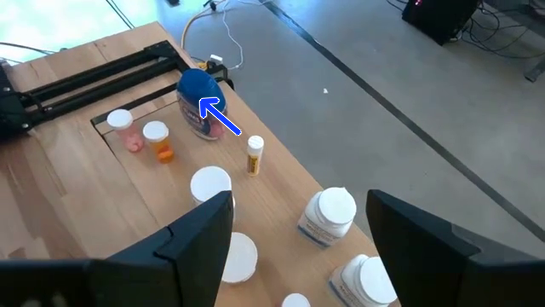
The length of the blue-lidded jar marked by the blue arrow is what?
I make the blue-lidded jar marked by the blue arrow about 9.9 centimeters.
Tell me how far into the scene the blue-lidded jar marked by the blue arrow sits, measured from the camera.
Estimated at 32.3 centimeters.
